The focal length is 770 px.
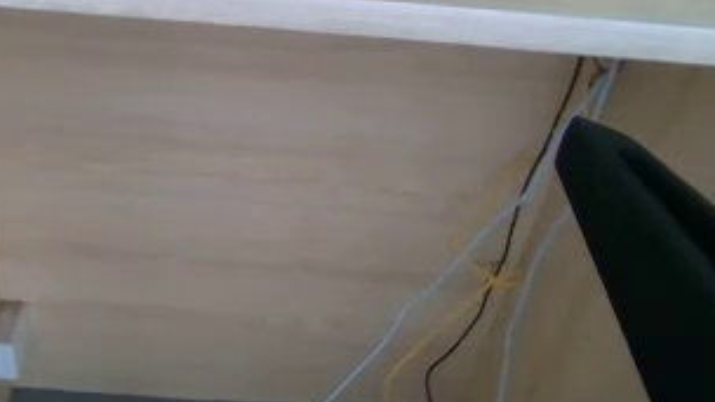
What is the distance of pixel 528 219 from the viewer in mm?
1086

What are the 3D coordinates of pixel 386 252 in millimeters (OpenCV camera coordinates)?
(40, 75, 1134)

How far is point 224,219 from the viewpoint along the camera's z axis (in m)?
1.065

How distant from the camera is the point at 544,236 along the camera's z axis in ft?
3.550

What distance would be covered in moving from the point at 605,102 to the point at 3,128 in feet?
2.385

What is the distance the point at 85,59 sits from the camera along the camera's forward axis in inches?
34.56

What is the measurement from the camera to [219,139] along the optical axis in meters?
0.978

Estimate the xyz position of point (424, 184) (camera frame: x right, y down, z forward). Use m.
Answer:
(0.086, -0.021, 1.063)

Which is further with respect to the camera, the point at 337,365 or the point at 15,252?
the point at 337,365

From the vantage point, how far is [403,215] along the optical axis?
43.05 inches

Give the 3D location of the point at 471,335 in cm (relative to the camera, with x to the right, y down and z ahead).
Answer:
(17.0, 20.6, 124.7)

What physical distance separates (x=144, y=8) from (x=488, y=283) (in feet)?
2.895

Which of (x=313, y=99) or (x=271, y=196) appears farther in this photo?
(x=271, y=196)

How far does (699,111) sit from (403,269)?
1.544 ft

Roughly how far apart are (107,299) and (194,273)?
0.147m

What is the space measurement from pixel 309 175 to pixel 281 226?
9.8cm

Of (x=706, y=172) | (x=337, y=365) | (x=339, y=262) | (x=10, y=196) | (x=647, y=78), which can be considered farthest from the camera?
(x=337, y=365)

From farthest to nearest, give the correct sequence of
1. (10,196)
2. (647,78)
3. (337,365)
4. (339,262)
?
(337,365), (339,262), (10,196), (647,78)

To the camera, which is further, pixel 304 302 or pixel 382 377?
pixel 382 377

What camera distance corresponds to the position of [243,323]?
47.48 inches

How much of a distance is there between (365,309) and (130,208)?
1.294 ft

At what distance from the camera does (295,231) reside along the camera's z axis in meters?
1.095

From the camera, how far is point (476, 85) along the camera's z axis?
3.185 feet
